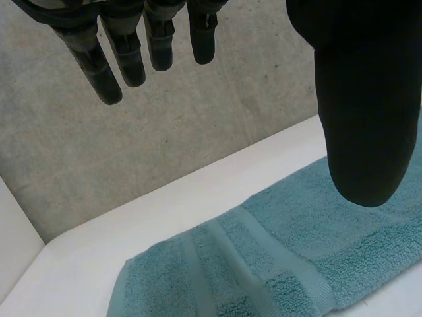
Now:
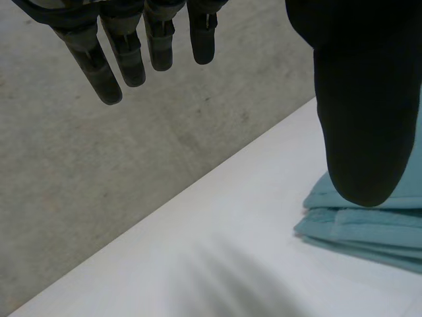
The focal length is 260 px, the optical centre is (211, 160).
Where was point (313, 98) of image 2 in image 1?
hidden
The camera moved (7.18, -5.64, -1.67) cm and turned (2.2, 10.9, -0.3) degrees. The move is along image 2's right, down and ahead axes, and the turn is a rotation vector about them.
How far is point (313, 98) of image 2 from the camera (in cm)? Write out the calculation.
Same point in image 1: hidden, so can't triangulate
Estimated depth ≈ 83.0 cm
